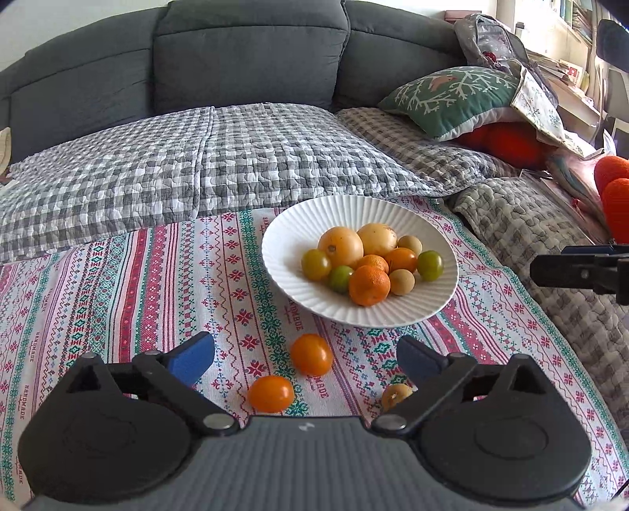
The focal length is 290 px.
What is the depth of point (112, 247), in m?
0.339
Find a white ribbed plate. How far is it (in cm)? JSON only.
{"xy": [295, 231], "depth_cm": 34.0}
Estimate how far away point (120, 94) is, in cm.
63.2
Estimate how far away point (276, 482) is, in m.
0.043
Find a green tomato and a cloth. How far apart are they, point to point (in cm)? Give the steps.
Green tomato: pixel (429, 261), depth ≈ 27.6 cm
Cloth: pixel (125, 295), depth ≈ 28.6 cm
Gap in the image plane ≈ 33.0 cm
Depth gap = 28.6 - 27.6 = 1.0 cm
Total distance = √(gap in the image plane² + depth gap²) = √(33.0² + 1.0²) = 33.0 cm
